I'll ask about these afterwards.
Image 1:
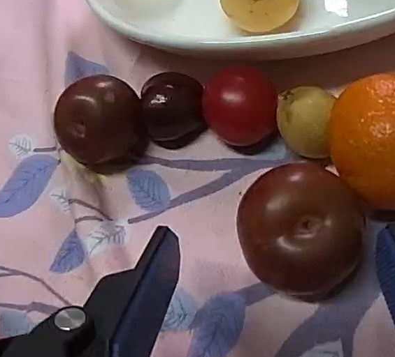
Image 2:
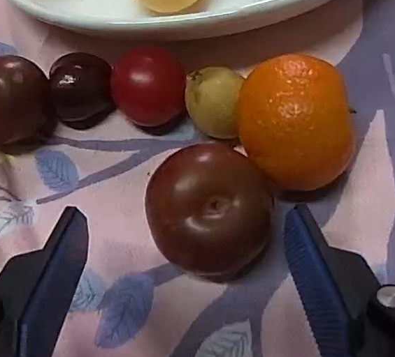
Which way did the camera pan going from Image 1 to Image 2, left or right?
Right.
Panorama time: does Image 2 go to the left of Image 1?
No.
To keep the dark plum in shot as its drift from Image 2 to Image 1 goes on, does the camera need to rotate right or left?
Right.
